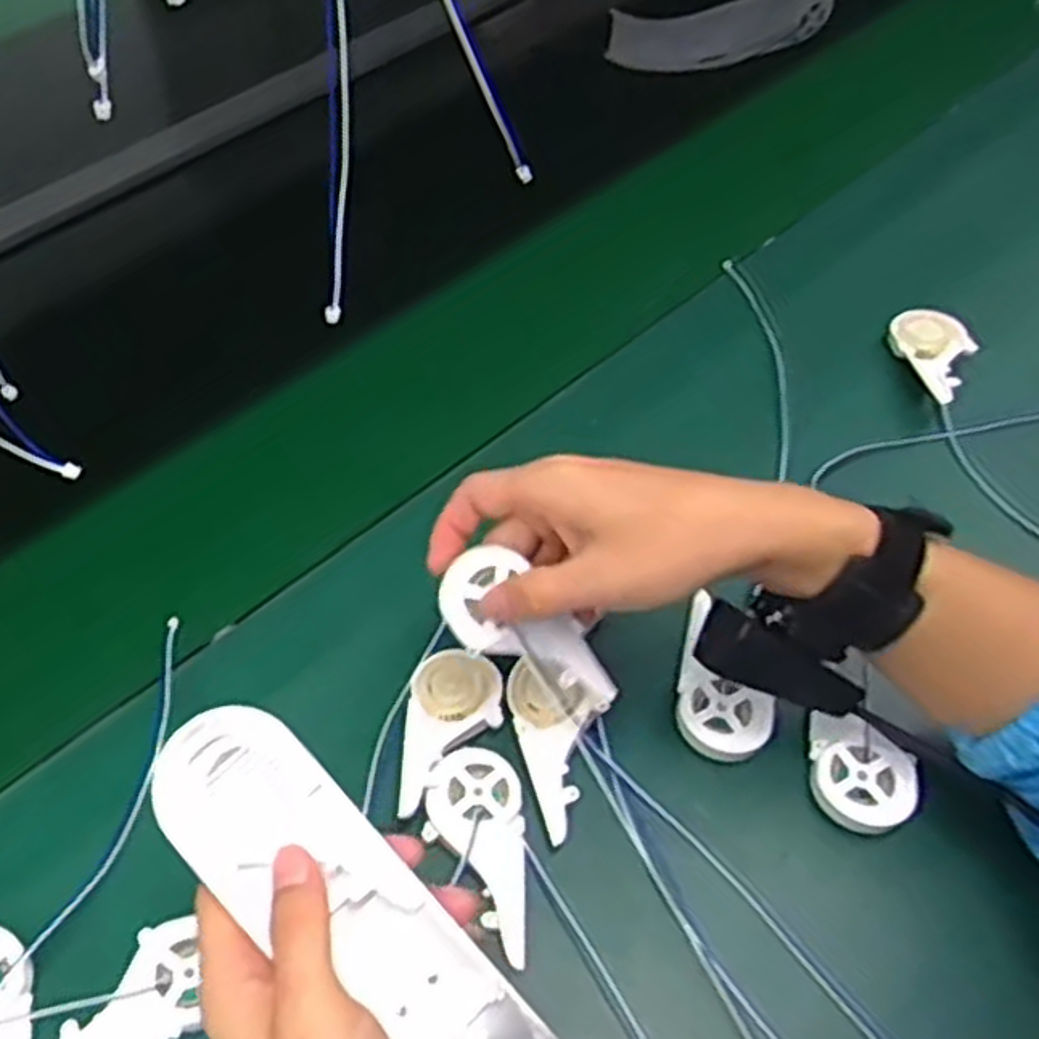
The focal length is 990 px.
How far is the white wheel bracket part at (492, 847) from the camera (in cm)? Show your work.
Edges: (500, 755), (507, 963)
Physical size ≈ 9.5 cm
Size in the image = √((507 - 500)² + (963 - 755)²) = 208 px
Distance from the camera = focal length · physical size / size in the image = 990 · 9.5 / 208 = 45.2 cm
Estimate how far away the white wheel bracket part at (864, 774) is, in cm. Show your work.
Edges: (858, 717), (859, 834)
Physical size ≈ 5.4 cm
Size in the image = √((859 - 858)² + (834 - 717)²) = 117 px
Distance from the camera = focal length · physical size / size in the image = 990 · 5.4 / 117 = 45.7 cm
